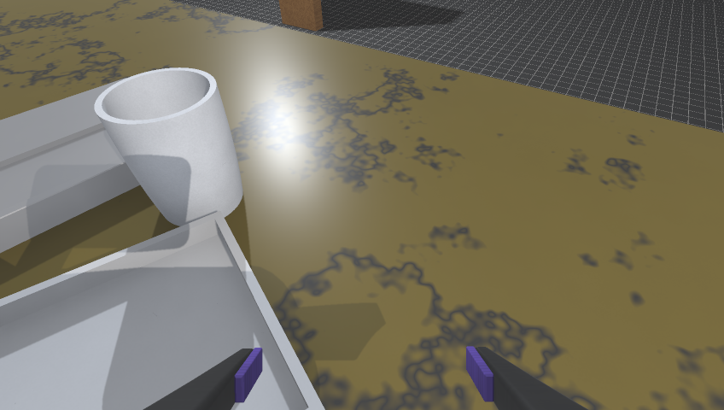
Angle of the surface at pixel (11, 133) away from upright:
90 deg
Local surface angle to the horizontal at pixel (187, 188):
87 deg
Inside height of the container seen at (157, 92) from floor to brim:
66 millimeters
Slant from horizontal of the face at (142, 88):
90 deg
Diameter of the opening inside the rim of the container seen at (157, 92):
47 millimeters
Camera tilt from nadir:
45 deg
